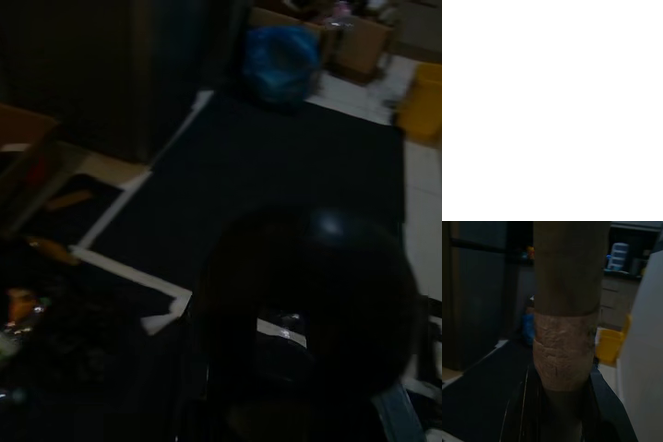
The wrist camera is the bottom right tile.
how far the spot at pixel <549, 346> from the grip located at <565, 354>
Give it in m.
Roughly 0.006 m in a straight line.
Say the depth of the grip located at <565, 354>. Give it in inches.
About 2.6 in from the camera.
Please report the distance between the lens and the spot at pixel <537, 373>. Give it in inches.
About 3.0 in.
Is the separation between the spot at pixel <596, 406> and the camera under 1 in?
no
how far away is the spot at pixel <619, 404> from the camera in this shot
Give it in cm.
Roughly 7.0 cm from the viewpoint.
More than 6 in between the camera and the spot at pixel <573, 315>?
no
